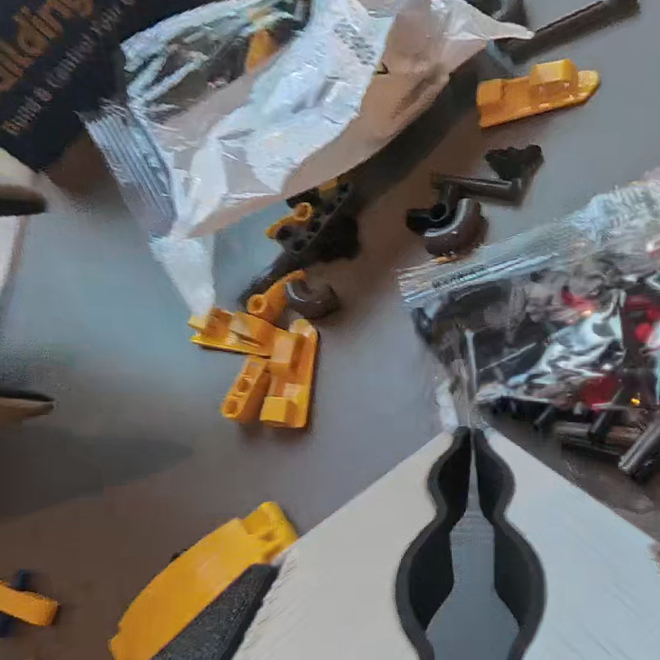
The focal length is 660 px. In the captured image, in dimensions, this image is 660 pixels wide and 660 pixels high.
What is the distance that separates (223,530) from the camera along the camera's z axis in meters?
0.204

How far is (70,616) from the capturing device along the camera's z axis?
0.771ft

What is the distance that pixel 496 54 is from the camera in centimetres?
25.2

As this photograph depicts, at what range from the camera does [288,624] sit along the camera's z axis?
81mm

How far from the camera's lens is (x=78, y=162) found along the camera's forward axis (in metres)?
0.345

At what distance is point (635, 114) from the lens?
212 mm

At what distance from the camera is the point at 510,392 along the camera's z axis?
0.532 ft

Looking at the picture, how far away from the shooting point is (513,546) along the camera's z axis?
9.3 centimetres
